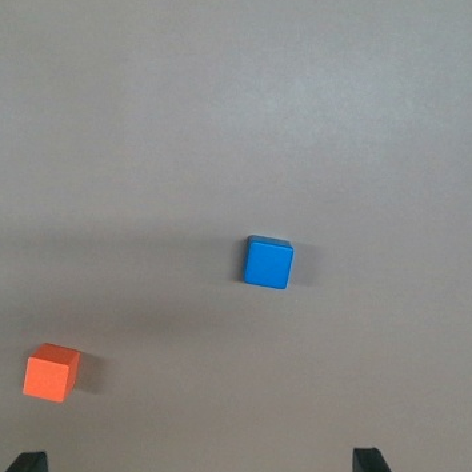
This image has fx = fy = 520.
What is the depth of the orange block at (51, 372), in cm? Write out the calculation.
Actual size ~ 6.5 cm
Edge pixels: (45, 398), (58, 346)
Size in the image = sqrt((58 - 45)**2 + (398 - 346)**2) = 54 px
Distance from the camera = focal length * actual size / size in the image = 520 * 6.5 / 54 = 62.6 cm
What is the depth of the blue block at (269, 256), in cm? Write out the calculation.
Actual size ~ 5.5 cm
Edge pixels: (264, 286), (272, 239)
Size in the image = sqrt((272 - 264)**2 + (286 - 239)**2) = 48 px
Distance from the camera = focal length * actual size / size in the image = 520 * 5.5 / 48 = 59.6 cm
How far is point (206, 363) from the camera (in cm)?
66.5
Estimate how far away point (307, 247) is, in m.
0.632
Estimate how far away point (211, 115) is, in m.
0.599
